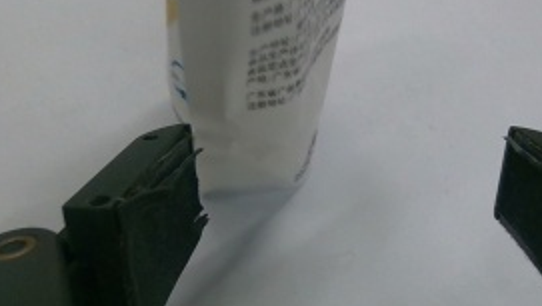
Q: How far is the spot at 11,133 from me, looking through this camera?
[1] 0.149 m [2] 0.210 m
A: 1
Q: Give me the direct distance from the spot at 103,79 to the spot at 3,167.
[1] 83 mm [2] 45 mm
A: 2
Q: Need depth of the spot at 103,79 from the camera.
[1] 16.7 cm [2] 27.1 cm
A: 1
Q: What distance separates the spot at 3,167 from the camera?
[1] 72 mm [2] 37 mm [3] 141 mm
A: 3
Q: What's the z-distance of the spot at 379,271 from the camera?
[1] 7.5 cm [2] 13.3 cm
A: 2
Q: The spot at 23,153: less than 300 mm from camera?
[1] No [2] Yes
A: 2
